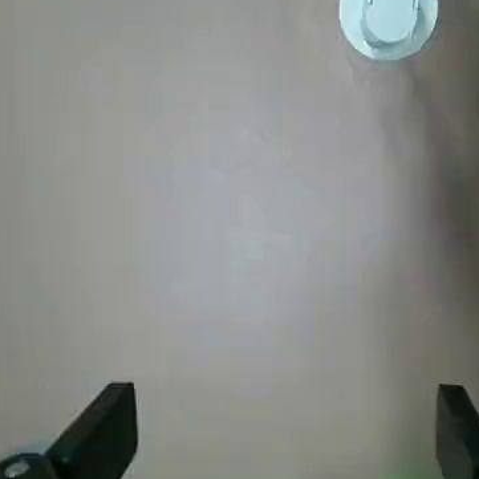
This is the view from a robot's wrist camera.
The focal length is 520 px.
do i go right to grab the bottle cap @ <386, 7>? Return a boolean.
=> True
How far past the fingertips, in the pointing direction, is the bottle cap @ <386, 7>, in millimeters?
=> ~158 mm
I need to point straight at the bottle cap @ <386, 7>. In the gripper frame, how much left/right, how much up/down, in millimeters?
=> 45 mm right, 157 mm up
